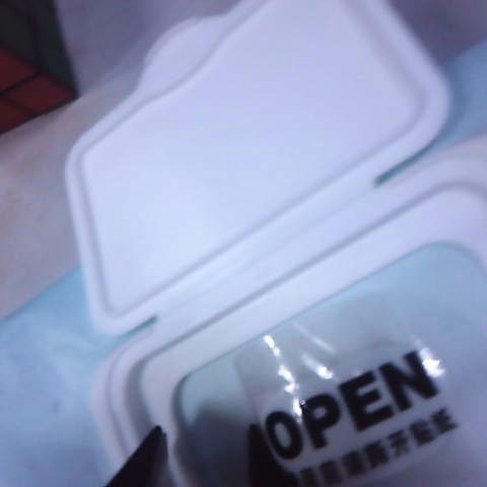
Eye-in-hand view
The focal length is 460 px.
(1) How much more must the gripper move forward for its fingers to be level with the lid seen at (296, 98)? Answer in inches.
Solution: Close to 2.1 in.
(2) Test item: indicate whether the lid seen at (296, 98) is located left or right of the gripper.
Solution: Right, as far as I can tell.
